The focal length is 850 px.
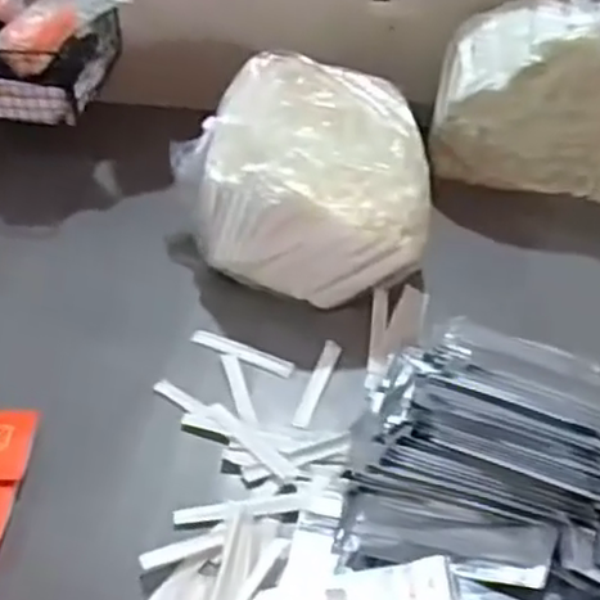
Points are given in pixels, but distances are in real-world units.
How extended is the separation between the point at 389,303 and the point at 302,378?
111 mm

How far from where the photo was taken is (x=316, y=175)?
2.248 ft

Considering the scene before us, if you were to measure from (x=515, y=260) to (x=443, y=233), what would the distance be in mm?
69

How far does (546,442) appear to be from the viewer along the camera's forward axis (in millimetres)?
538

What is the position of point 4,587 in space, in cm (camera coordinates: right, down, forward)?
(-19.1, 18.7, 52.4)

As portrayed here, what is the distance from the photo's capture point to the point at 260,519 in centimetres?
56.8

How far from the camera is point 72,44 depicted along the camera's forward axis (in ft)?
2.628

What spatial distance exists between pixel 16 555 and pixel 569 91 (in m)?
0.619

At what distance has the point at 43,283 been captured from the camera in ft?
2.326

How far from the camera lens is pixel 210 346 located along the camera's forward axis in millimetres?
695

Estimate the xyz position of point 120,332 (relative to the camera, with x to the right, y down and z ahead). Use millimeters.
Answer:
(-149, 26, 690)

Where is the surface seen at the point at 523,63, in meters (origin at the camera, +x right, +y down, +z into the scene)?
(0.196, -0.208, 0.791)

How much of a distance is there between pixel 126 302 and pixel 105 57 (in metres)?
0.302

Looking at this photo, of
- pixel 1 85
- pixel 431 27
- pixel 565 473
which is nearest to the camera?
pixel 565 473

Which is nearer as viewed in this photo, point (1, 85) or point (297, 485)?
point (297, 485)

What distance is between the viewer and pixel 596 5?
78.8 centimetres

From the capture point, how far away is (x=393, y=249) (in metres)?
0.689

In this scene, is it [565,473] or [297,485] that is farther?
[297,485]

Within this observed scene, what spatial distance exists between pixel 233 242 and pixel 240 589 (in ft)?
0.969

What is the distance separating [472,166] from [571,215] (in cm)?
10.5

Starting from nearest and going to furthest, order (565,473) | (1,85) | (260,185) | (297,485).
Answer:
(565,473) → (297,485) → (260,185) → (1,85)

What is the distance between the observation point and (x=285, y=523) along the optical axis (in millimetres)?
570

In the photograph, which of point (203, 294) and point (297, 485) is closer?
point (297, 485)
